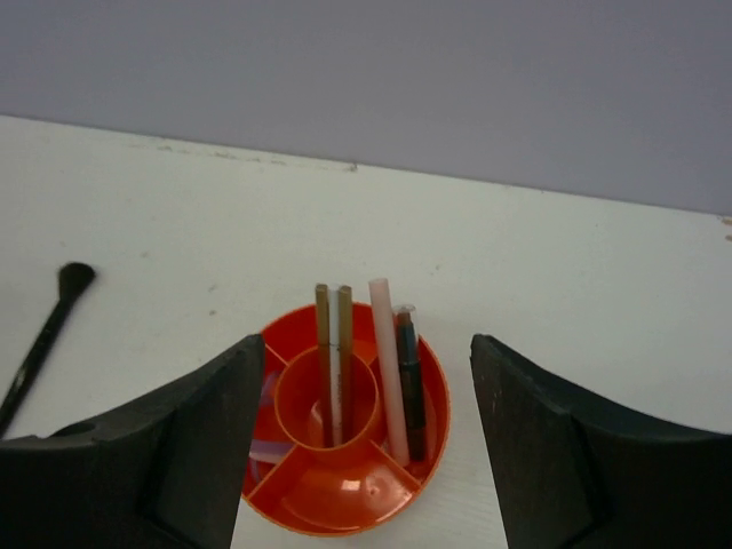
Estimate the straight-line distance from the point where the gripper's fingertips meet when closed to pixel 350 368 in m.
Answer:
0.131

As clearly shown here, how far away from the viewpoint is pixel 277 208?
481 mm

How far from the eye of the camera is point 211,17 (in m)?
0.390

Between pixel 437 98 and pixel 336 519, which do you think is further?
pixel 437 98

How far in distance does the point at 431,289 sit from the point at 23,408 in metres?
0.379

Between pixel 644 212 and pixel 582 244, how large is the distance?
0.078 meters

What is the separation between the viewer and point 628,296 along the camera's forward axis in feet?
1.337

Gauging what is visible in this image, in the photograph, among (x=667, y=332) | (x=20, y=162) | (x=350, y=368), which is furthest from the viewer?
(x=20, y=162)

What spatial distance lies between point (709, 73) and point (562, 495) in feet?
1.253

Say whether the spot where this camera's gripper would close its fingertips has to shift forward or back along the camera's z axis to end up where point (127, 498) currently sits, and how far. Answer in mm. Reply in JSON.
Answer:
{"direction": "back", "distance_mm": 83}

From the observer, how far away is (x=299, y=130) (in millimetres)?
483

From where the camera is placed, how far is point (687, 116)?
36.3 centimetres

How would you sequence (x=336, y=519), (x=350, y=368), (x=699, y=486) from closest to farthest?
1. (x=699, y=486)
2. (x=350, y=368)
3. (x=336, y=519)

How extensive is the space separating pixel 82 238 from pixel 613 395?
1.770 ft

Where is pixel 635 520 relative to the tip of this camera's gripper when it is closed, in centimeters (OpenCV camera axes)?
(3.8, 1.0, -8.8)

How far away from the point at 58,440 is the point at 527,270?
0.412 metres

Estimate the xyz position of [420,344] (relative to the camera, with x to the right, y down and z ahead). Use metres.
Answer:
(0.033, 0.046, 0.306)

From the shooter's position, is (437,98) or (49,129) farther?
(49,129)

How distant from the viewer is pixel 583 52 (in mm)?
339

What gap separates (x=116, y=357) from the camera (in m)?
0.410

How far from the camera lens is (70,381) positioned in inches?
15.82

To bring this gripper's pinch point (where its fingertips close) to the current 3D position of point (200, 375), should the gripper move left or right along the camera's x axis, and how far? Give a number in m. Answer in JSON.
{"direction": "left", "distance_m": 0.039}

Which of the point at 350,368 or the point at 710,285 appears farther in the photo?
the point at 710,285

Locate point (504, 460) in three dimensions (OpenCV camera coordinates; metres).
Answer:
(0.034, 0.046, 0.113)

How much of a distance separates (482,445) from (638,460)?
32.3 centimetres

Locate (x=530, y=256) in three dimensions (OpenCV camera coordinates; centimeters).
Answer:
(15.3, -2.0, 43.4)

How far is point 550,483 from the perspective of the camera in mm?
85
